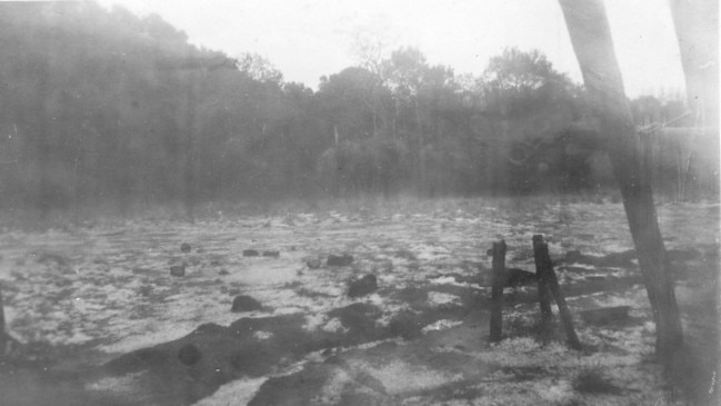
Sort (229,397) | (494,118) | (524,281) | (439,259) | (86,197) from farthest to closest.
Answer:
(494,118)
(86,197)
(439,259)
(524,281)
(229,397)

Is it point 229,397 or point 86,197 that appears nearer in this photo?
point 229,397

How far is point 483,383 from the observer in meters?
3.54

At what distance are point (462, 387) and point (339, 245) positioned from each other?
6.41 metres

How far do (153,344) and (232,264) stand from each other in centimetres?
364

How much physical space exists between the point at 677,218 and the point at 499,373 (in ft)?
42.8

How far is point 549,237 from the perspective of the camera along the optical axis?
10406mm

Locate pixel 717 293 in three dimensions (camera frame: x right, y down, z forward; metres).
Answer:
(4.44, 1.12, 5.92)

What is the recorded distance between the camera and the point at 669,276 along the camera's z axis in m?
3.72

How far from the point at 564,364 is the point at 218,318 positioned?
11.1 ft

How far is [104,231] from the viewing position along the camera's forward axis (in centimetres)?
1252

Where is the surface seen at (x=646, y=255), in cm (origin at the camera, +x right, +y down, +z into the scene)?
(224, 41, 373)

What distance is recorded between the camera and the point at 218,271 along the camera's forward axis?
737 centimetres

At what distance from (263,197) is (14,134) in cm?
839

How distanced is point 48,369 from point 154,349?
811 millimetres

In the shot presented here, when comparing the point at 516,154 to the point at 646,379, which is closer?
the point at 646,379

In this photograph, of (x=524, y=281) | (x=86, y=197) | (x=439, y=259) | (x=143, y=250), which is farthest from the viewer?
(x=86, y=197)

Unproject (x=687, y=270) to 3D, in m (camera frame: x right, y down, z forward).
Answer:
(4.93, 1.02, 7.18)

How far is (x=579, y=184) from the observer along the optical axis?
21750mm

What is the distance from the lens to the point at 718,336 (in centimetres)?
452

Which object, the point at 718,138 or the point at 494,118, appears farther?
the point at 494,118

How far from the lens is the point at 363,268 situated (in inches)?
290

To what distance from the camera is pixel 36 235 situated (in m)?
12.0
